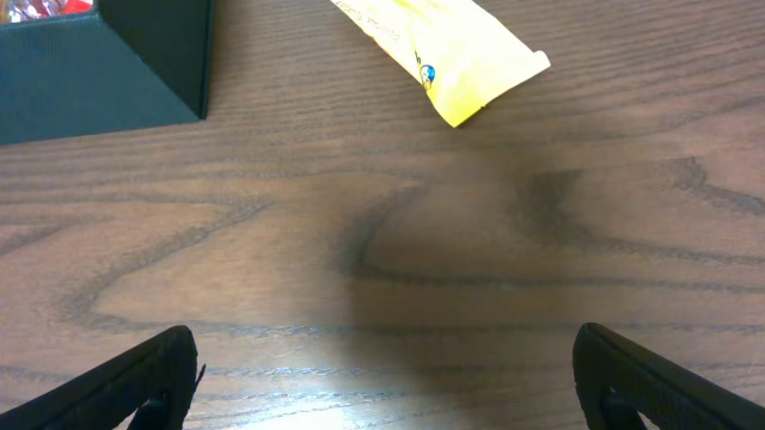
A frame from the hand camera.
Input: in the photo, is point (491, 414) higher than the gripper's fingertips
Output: No
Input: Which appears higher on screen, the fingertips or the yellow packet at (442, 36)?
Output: The yellow packet at (442, 36)
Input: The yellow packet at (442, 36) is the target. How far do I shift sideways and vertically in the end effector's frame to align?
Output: Right by 3.1 centimetres; up by 7.1 centimetres
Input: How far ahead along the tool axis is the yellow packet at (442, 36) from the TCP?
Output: ~13.8 centimetres
